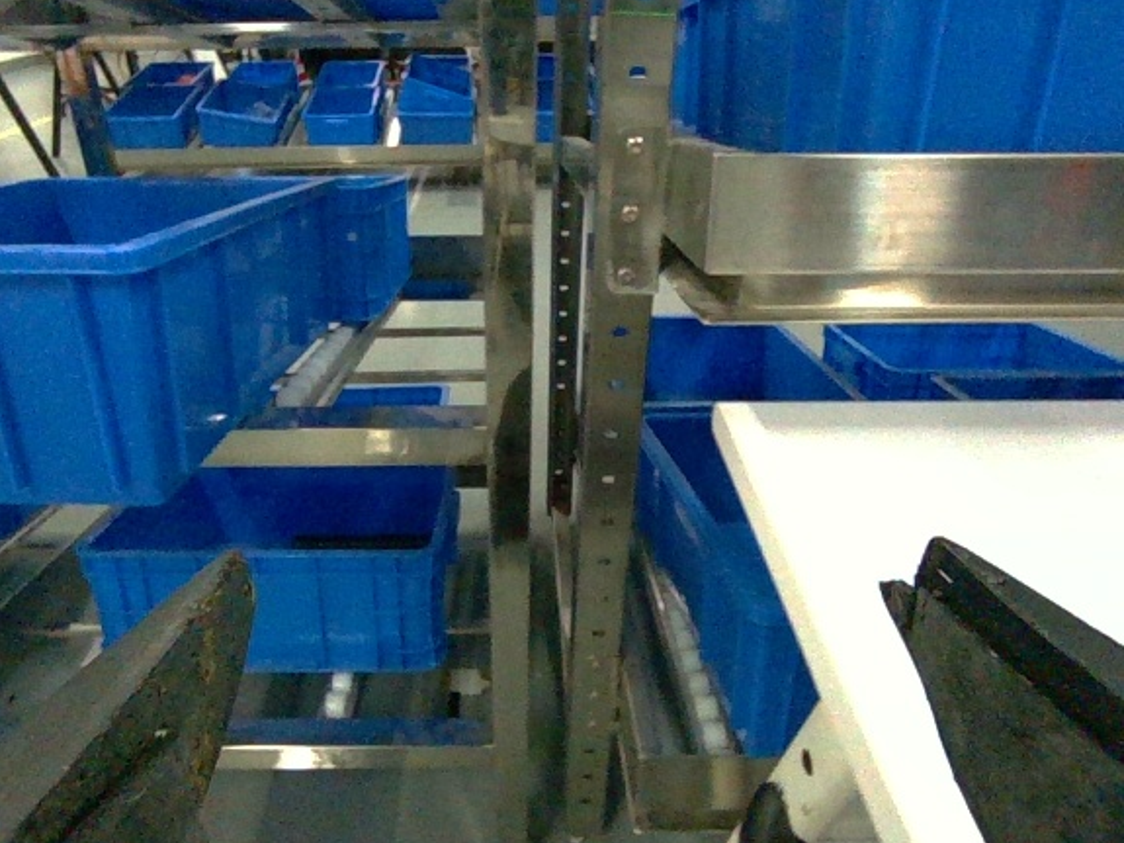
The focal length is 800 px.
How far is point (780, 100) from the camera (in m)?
0.56
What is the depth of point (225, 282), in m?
0.60
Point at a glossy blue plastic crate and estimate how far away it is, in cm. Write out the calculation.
Pixel: (335, 564)
Opposite edges: (85, 570), (444, 570)
Span in pixels = 444 - 85 = 359 px
Actual span ~ 41.1 cm
Distance from the camera = focal length * actual span / span in pixels = 800 * 41.1 / 359 = 91.6 cm
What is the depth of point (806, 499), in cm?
47.8
